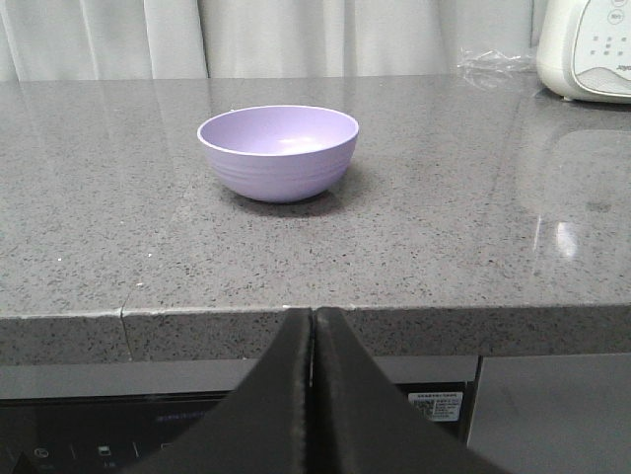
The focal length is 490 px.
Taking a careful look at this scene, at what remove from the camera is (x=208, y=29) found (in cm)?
83.5

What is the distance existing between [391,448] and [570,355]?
315 millimetres

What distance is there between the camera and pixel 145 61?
2.808 ft

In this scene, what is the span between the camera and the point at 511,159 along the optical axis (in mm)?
498

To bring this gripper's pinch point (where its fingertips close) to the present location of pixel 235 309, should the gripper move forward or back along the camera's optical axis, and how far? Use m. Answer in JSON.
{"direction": "forward", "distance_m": 0.173}

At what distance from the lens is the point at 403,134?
1.876 feet

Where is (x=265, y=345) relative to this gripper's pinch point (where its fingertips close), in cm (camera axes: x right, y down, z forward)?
(-3.0, 4.6, 18.5)

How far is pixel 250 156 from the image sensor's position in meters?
0.355

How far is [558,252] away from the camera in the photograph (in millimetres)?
343

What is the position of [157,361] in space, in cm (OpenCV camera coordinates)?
(-10.4, 9.2, 32.8)

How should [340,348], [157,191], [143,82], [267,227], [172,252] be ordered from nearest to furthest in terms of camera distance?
[340,348]
[172,252]
[267,227]
[157,191]
[143,82]

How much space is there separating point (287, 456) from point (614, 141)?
59.0 centimetres

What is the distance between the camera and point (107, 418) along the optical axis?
0.360 meters

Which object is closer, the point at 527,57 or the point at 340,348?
the point at 340,348

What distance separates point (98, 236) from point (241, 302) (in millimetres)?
146

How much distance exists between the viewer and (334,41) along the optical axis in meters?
0.847

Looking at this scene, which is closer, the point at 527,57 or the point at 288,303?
the point at 288,303

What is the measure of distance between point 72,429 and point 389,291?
25.6 cm

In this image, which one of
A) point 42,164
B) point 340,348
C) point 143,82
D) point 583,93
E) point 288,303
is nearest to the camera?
point 340,348

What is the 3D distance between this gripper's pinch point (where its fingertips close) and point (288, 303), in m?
0.178

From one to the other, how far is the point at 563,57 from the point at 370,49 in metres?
0.323

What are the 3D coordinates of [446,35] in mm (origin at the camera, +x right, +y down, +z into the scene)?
(229, -324, 851)

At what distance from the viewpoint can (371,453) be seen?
6.3 centimetres

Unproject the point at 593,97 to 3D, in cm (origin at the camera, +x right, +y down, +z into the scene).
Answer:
(36.3, -16.4, 64.3)

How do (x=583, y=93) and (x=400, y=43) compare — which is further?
(x=400, y=43)

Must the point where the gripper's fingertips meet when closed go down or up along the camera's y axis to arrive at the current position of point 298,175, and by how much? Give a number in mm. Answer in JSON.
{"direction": "up", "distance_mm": 66}

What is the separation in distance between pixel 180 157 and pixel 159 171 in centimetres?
4.1
